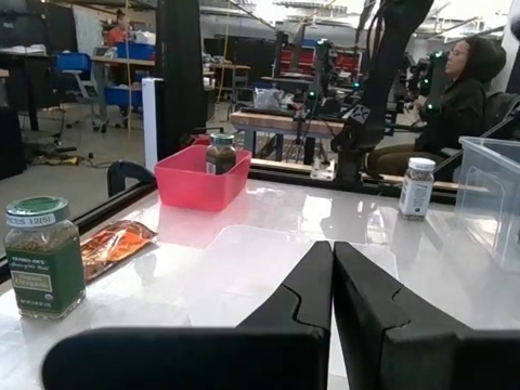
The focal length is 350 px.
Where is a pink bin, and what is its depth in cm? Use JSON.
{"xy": [197, 190], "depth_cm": 58.2}
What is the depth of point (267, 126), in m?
1.804
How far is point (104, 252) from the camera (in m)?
0.423
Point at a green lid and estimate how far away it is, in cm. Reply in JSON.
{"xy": [36, 211], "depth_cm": 29.0}
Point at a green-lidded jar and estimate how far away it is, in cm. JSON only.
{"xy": [41, 242], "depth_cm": 29.7}
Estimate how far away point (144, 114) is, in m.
2.862
